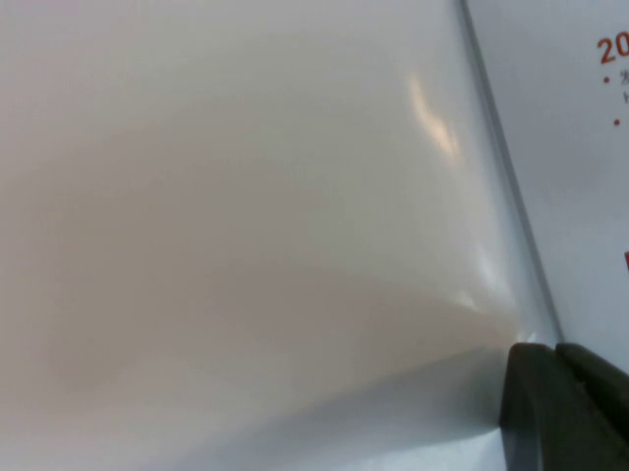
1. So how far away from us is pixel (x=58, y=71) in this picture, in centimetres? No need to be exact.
Roughly 9 centimetres.
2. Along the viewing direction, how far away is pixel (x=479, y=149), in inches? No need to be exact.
Roughly 4 inches.
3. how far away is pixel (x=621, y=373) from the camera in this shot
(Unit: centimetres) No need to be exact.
Looks like 10 centimetres.
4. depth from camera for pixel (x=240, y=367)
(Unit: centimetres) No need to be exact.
That's 10 centimetres.
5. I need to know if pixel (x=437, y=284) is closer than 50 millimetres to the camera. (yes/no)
no
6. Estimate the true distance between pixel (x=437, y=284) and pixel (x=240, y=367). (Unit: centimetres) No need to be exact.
Roughly 4 centimetres in a straight line.
